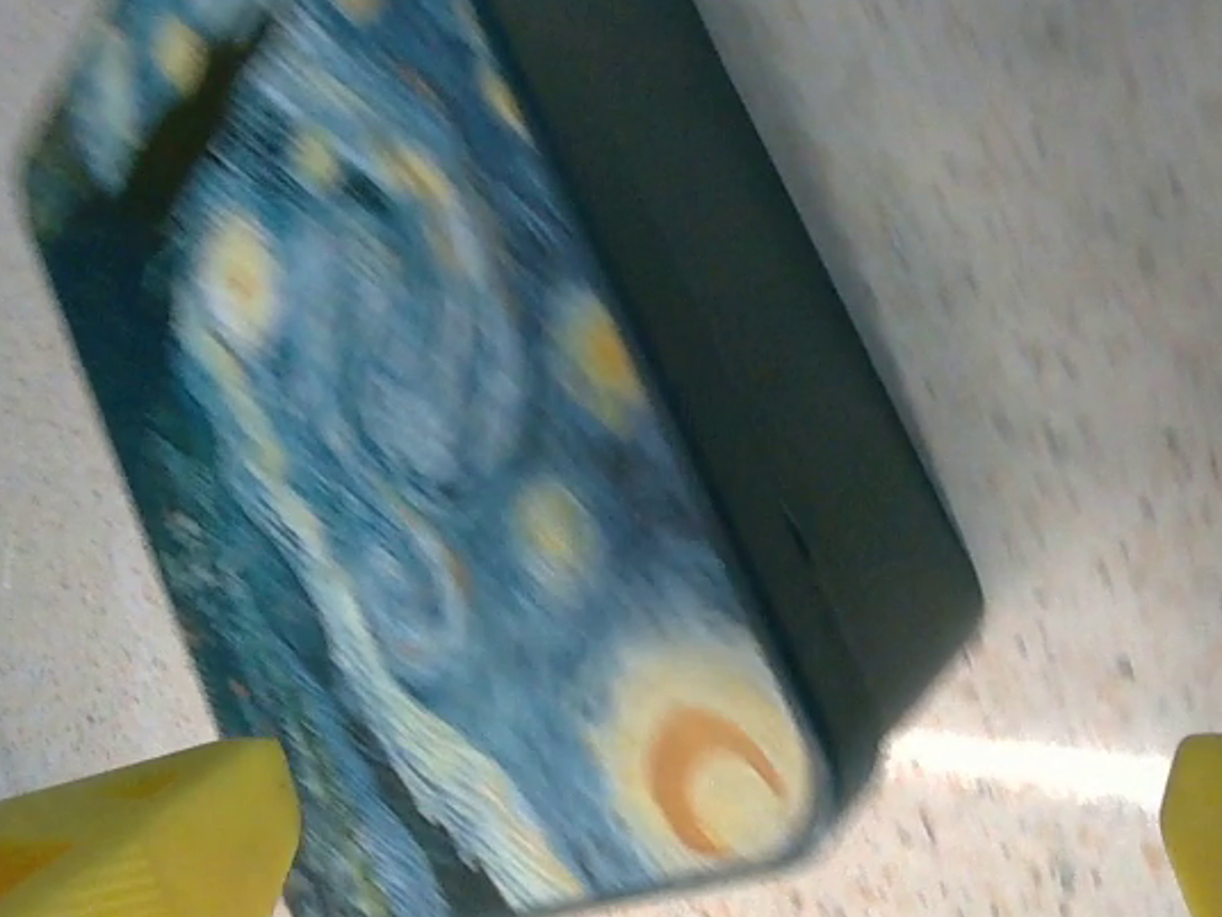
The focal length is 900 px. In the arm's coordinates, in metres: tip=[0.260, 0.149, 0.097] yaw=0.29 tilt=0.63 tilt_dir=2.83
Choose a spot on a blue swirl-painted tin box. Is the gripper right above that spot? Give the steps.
Blue swirl-painted tin box: at (543, 518)
Spot straight below the gripper: (785, 732)
Error right in the image ≈ -0.036 m
Error up in the image ≈ 0.022 m
Image right, in the arm's axes = (cos(yaw), sin(yaw)) = (cos(0.29), sin(0.29)) = (0.958, 0.286)
Image up, in the arm's axes = (-sin(yaw), cos(yaw)) = (-0.286, 0.958)
Move = error right * image right + error up * image up = -0.036 * (0.958, 0.286) + 0.022 * (-0.286, 0.958) = (-0.041, 0.011) m
Goal = tip + move = (0.260, 0.149) + (-0.041, 0.011) = (0.219, 0.160) m
Distance to move = sqrt((-0.041)^2 + 0.011^2) = 0.042 m
Lined up (within 0.02 m)? 0.042 >= 0.02, so no
